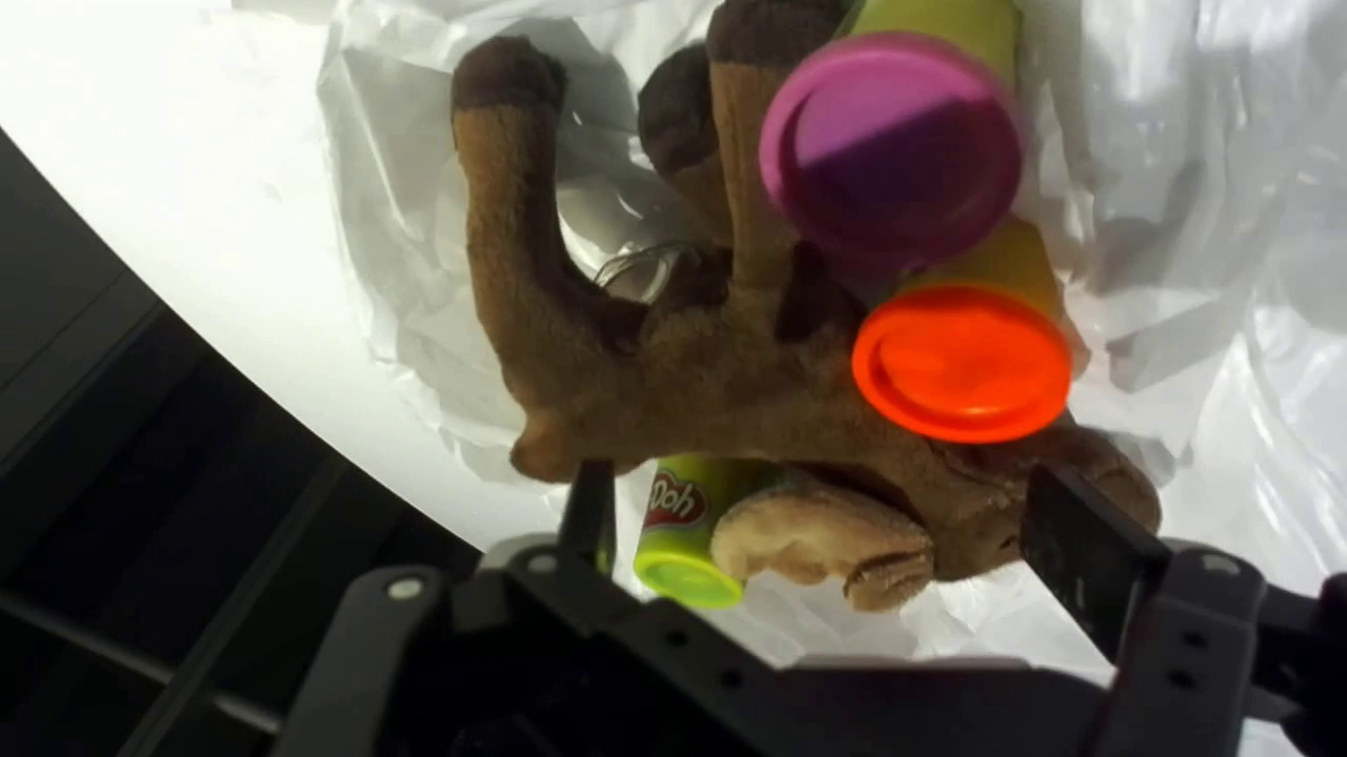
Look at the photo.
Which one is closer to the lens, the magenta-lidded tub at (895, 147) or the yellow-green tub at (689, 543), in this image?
the magenta-lidded tub
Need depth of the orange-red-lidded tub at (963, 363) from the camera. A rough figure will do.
approximately 7 inches
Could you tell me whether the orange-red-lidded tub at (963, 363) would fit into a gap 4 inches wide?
yes
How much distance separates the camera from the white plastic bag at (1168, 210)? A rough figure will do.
approximately 6 inches
